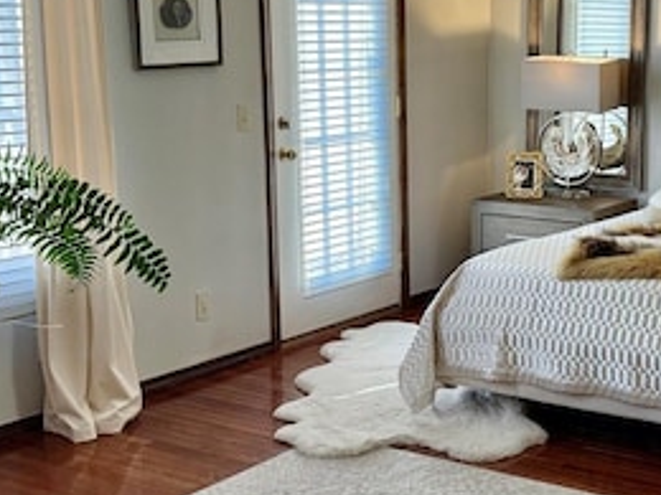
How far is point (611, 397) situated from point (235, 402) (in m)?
1.57

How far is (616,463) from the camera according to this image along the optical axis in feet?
13.3

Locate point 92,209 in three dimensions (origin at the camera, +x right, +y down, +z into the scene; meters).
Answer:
(-0.70, -0.11, 3.77)

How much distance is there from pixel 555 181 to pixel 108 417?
2.82 meters

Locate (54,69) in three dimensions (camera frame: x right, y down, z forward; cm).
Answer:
(-95, -62, 438)

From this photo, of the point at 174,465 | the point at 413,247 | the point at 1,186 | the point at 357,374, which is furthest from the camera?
the point at 413,247

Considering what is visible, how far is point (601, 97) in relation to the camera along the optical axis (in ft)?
19.1

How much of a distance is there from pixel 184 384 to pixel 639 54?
281 centimetres

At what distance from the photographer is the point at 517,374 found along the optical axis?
14.0 ft

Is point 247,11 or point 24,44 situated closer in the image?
point 24,44

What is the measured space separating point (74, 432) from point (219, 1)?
1.85 m

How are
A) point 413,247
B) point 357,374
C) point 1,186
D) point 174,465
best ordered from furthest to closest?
1. point 413,247
2. point 357,374
3. point 174,465
4. point 1,186

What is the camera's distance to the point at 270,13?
534 centimetres

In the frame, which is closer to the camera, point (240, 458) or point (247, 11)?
point (240, 458)

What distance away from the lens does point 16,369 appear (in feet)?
15.1

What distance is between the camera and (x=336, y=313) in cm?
597

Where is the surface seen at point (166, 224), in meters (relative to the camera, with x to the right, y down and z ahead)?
(-0.65, -0.09, 5.03)

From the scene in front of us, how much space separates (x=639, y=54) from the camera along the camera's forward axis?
19.8ft

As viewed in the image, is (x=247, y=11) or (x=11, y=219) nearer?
(x=11, y=219)

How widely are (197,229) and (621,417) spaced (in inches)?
76.6

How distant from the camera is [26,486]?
4.12 metres

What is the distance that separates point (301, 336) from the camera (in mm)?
5772

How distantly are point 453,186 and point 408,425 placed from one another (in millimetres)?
2426
